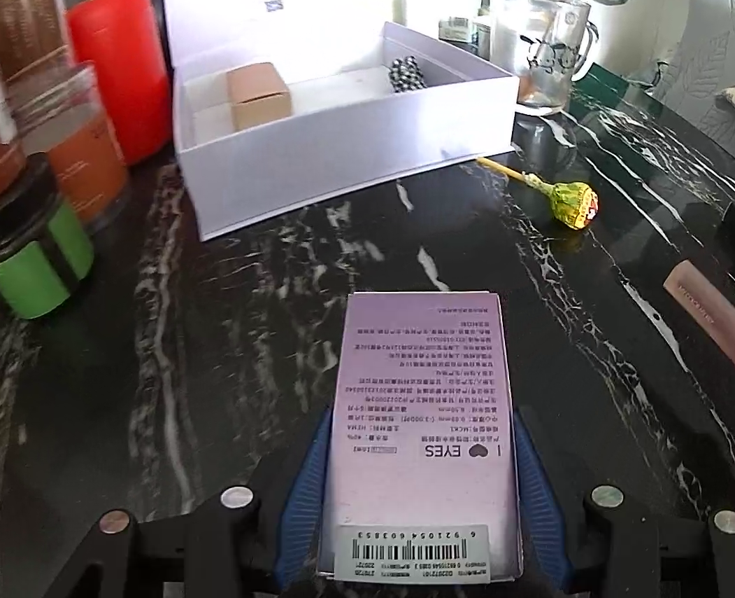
For this image, determine the depth of the point at (603, 113). (in inches) Just the number.
13.6
distance camera the point at (721, 315)
(in inches) Just the number.
5.1
Guess how far the point at (156, 199) is from the lens. (in inches) Just the number.
11.1
How far away from the viewer does the point at (387, 256) sit (inches)? Just the number.
8.7
From the camera, how far is the point at (619, 293) (inches)? Just the number.
7.6
Is the camera more than 4 inches away from the point at (267, 311)? Write 1 for yes and 0 for no.
1
What's the distance from my viewpoint to the point at (89, 106) (inches)? Just the number.
8.7
